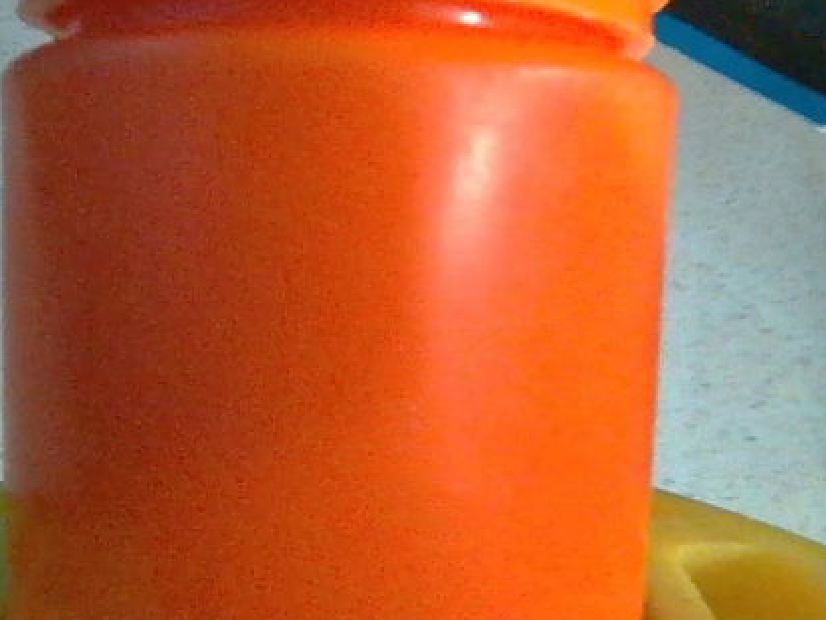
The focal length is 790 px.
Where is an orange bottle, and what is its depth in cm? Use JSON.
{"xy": [336, 150], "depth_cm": 4.7}
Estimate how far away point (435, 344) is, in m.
0.05
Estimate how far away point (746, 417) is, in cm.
38.2
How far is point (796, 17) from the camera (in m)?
0.58
